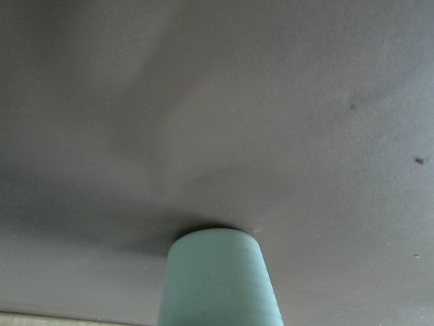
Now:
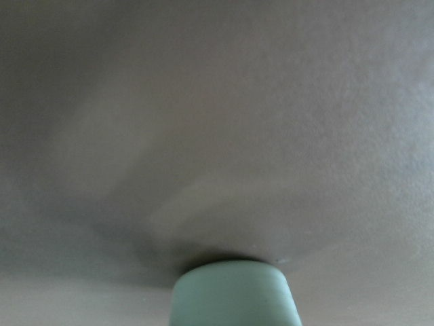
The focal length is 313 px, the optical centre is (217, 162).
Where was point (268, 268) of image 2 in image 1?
[246, 236]
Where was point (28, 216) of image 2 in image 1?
[61, 184]
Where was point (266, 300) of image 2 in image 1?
[241, 256]
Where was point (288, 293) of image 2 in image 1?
[260, 255]
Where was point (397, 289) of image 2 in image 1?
[359, 264]
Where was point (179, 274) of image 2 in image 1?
[172, 241]
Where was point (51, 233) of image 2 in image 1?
[76, 200]
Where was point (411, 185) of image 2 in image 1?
[343, 162]
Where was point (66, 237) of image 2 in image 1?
[86, 203]
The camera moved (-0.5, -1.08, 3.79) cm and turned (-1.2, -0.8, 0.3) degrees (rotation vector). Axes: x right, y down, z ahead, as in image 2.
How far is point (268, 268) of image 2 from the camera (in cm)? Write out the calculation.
Same point in image 1: (246, 236)
Lens distortion: small
Corrected for the turn = (246, 236) rotated by (1.2, 0.8, -0.3) degrees = (251, 229)
Shift in y = 229 - 268 = -39 px
Pixels from centre = 229 - 162 = 67 px
Depth = (focal length * move down - pixels from centre * move ahead) / shift = (313 * (-1.08) - 67 * 3.79) / (-39) = (-338.04 - 253.93) / (-39) = -591.97 / (-39) = 15.2 cm
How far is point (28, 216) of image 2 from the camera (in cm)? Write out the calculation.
Same point in image 1: (61, 184)
Lens distortion: small
Corrected for the turn = (61, 184) rotated by (1.2, 0.8, -0.3) degrees = (67, 178)
Shift in x = 67 - 28 = 39 px
Pixels from centre = 67 - 217 = -150 px
Depth = (focal length * move right - pixels from centre * move ahead) / shift = (313 * (-0.5) - (-150) * 3.79) / 39 = (-156.5 - (-568.5)) / 39 = 412 / 39 = 10.6 cm
